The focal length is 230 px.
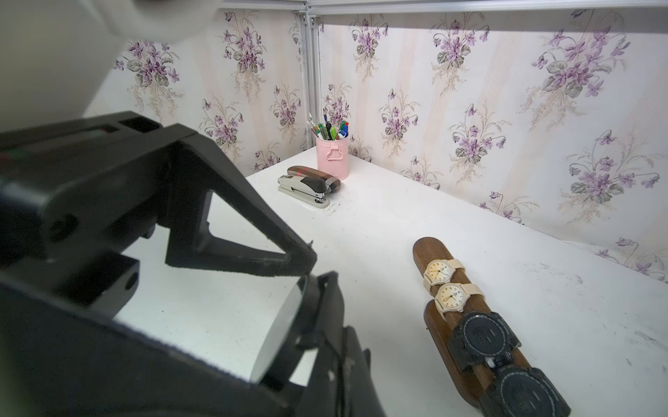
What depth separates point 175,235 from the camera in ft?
0.385

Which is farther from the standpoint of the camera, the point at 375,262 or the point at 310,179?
the point at 310,179

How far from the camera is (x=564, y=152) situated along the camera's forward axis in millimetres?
466

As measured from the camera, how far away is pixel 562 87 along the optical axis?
434 mm

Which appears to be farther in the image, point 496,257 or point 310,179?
point 310,179

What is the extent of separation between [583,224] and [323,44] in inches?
31.04

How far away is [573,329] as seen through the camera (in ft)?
1.149

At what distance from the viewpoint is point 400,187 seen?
2.127ft

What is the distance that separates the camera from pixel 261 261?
4.87 inches

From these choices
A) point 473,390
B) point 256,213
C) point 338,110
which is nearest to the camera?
point 256,213

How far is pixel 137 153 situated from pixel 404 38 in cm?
66.3

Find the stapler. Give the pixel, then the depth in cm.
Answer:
[308,184], 56.6 cm

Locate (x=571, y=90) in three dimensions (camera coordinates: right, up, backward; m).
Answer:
(0.431, 0.200, -0.428)

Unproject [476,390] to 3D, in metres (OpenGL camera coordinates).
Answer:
(0.162, -0.197, -0.270)

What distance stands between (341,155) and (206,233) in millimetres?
531

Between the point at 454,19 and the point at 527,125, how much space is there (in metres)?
0.261

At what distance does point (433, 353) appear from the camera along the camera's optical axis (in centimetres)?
32.5

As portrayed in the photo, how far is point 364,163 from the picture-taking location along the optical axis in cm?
75.4
